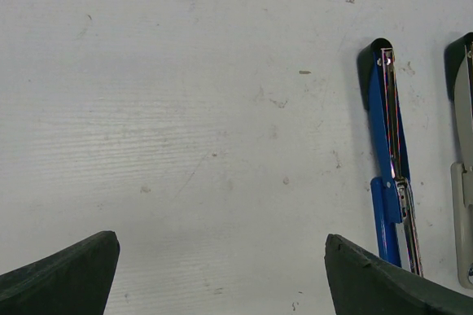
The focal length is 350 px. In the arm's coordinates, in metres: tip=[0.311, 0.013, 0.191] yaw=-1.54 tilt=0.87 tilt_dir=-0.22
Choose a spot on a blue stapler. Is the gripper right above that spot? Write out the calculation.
Blue stapler: at (391, 189)
Going straight down, the gripper lands at: (174, 207)
Gap right in the picture ≈ 0.218 m
Gap up in the picture ≈ 0.017 m
Picture right, in the arm's axes = (cos(yaw), sin(yaw)) = (cos(-1.54), sin(-1.54)) = (0.031, -1.000)
Picture up, in the arm's axes = (-sin(yaw), cos(yaw)) = (1.000, 0.031)
Move = gap right × picture right + gap up × picture up = 0.218 × (0.031, -1.000) + 0.017 × (1.000, 0.031) = (0.024, -0.217) m
Target = tip + move = (0.311, 0.013) + (0.024, -0.217) = (0.335, -0.204) m
Length of the move = √(0.024² + (-0.217)²) = 0.218 m
Lined up (within 0.02 m)? 0.218 ≥ 0.02, so no
